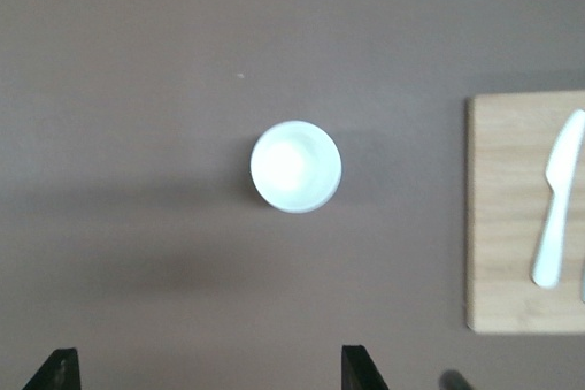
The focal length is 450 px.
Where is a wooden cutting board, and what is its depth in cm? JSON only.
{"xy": [514, 129], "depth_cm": 43.0}
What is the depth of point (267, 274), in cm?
46.9
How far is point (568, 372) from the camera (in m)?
0.454
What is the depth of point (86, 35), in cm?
46.4
